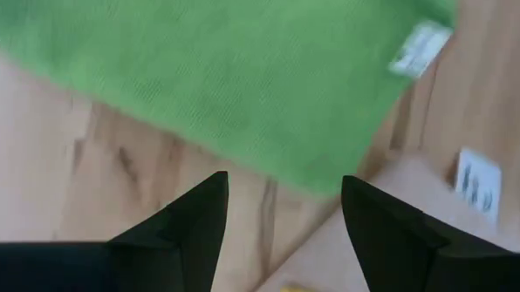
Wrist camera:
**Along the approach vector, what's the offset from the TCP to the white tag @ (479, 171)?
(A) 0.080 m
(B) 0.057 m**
B

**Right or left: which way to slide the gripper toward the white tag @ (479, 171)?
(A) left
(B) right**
B

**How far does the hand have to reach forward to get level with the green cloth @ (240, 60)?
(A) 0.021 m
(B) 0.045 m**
B

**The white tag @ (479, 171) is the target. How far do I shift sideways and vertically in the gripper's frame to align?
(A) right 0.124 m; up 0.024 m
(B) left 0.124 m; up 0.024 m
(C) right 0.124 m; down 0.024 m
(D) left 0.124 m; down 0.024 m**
C

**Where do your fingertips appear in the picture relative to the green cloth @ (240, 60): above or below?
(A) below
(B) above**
A

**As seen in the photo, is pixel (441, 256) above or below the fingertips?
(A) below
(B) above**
A

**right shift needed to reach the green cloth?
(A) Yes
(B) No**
B

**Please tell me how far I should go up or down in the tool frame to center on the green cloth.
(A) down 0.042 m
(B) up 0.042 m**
B

